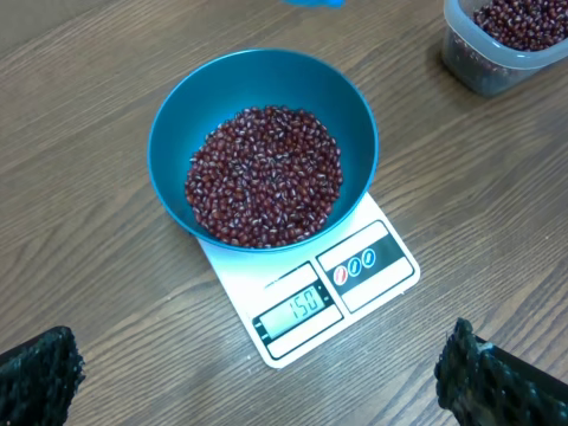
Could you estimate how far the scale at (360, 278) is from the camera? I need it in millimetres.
Around 327 mm

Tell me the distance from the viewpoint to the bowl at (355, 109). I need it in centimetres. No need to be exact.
Around 30 cm

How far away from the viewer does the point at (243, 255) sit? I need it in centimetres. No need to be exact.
Around 33 cm

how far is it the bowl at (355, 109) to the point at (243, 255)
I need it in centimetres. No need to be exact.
Around 15 cm

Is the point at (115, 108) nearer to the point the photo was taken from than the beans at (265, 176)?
No

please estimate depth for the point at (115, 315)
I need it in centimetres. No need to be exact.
Around 33 cm

